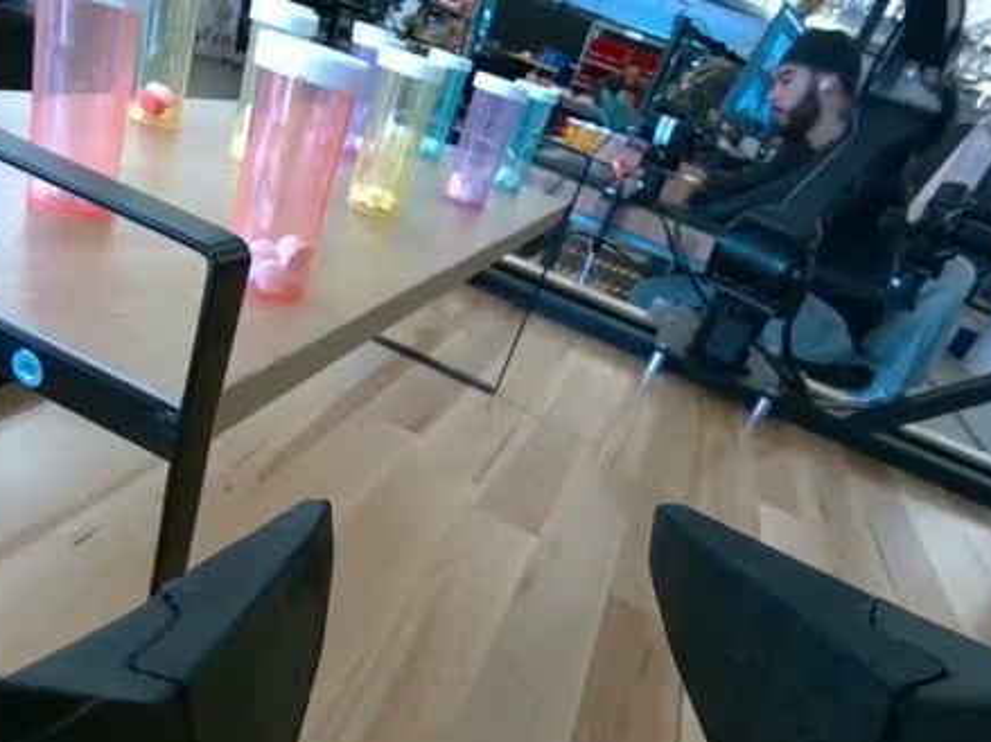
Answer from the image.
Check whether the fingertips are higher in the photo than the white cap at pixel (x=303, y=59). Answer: No.
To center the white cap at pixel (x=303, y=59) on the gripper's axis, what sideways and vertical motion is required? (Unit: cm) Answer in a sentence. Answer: Move 4.1 centimeters to the left and 7.4 centimeters up.
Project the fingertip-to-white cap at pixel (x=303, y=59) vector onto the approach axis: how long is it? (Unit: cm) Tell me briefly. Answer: Something like 8.2 centimeters.
